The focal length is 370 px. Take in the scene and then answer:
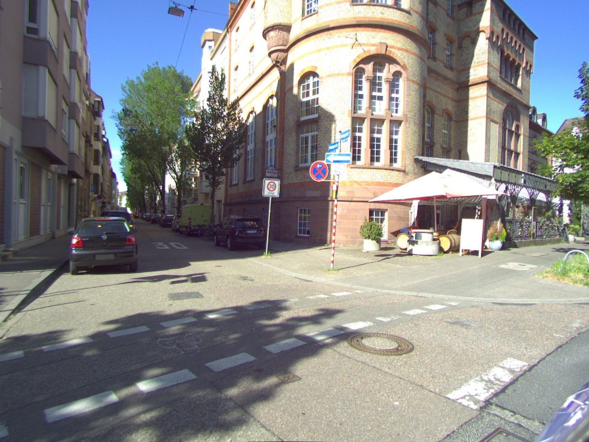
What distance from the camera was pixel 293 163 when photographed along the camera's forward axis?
20.1 metres

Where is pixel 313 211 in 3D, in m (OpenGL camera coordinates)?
(0.99, 0.49, -18.86)

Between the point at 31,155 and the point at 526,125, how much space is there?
109ft

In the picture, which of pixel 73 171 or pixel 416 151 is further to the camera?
pixel 73 171

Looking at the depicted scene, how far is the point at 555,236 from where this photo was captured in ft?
72.1

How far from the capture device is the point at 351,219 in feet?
59.6

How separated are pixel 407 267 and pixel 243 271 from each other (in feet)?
16.3

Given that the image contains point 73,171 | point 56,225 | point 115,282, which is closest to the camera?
point 115,282

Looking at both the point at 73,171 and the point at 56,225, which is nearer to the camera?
the point at 56,225

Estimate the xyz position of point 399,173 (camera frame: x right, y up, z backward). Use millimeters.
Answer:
(5296, 2299, -18546)

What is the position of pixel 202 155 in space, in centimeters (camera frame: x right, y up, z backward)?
(-578, 396, -2274)

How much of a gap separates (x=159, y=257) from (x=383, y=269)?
7.83m

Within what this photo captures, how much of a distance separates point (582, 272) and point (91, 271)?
1299cm

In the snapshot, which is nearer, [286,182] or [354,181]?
[354,181]

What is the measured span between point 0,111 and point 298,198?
42.0 feet

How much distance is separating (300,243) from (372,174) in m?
4.92

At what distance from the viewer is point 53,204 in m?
19.1

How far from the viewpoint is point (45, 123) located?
1316 cm

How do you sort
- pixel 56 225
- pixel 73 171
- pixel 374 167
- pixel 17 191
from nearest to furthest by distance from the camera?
1. pixel 17 191
2. pixel 374 167
3. pixel 56 225
4. pixel 73 171

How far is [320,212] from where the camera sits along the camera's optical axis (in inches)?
735

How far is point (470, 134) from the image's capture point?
2584 centimetres

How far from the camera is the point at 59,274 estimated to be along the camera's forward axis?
30.1 ft

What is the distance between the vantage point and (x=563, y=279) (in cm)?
987
